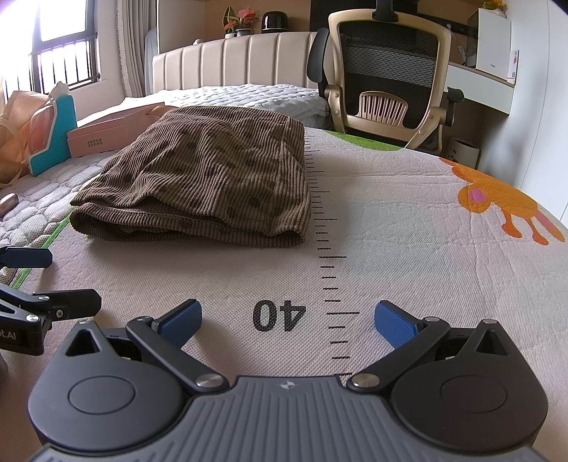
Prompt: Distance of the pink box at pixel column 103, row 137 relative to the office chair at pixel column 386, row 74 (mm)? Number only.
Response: 919

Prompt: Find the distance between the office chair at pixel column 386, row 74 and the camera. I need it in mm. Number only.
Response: 771

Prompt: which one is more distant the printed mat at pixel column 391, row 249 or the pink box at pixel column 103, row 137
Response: pink box

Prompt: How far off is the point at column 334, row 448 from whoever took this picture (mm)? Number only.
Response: 40

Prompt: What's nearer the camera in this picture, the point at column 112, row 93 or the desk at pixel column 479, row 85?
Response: desk at pixel column 479, row 85

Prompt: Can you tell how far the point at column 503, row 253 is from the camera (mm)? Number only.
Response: 196

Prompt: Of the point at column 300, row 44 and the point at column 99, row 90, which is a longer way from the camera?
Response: point at column 99, row 90

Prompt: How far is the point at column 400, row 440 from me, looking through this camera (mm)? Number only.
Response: 39

